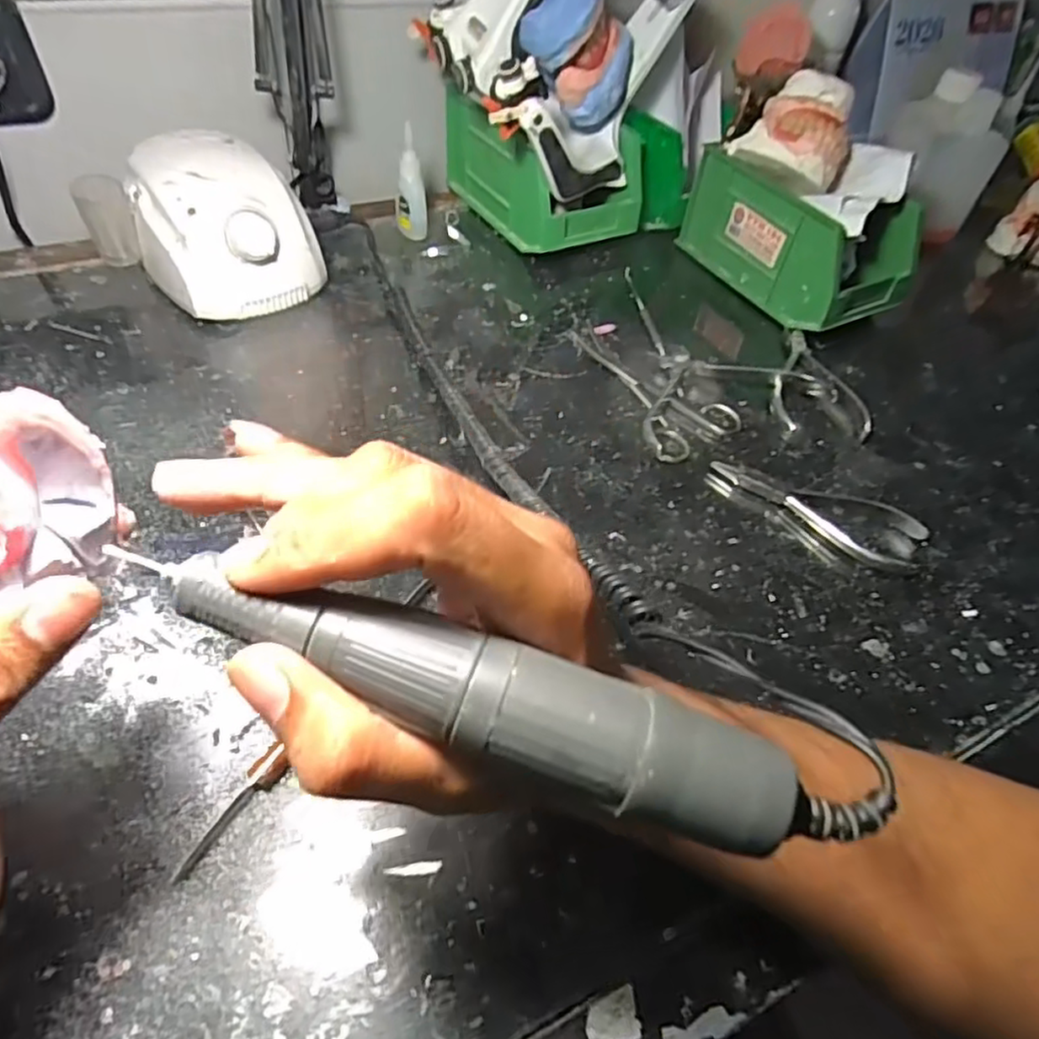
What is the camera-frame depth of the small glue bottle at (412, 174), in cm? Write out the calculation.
Opposite edges: (406, 122), (414, 241)
True size across the view ≈ 9.8 cm
Size in the image = √((414 - 406)² + (241 - 122)²) = 119 px
Focal length ≈ 670 px
Distance = focal length × true size / size in the image = 670 × 9.8 / 119 = 55.2 cm
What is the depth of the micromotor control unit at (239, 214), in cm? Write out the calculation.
Opposite edges: (135, 226), (312, 226)
True size across the view ≈ 12.7 cm
Size in the image = 312 - 135 = 177 px
Distance = focal length × true size / size in the image = 670 × 12.7 / 177 = 48.1 cm
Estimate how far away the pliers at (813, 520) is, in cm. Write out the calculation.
Opposite edges: (704, 479), (929, 537)
True size across the view ≈ 14.0 cm
Size in the image = √((929 - 704)² + (537 - 479)²) = 232 px
Distance = focal length × true size / size in the image = 670 × 14.0 / 232 = 40.4 cm
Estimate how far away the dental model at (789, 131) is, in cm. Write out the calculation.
Opposite edges: (844, 81), (788, 186)
True size across the view ≈ 9.0 cm
Size in the image = √((844 - 788)² + (186 - 81)²) = 119 px
Distance = focal length × true size / size in the image = 670 × 9.0 / 119 = 50.7 cm
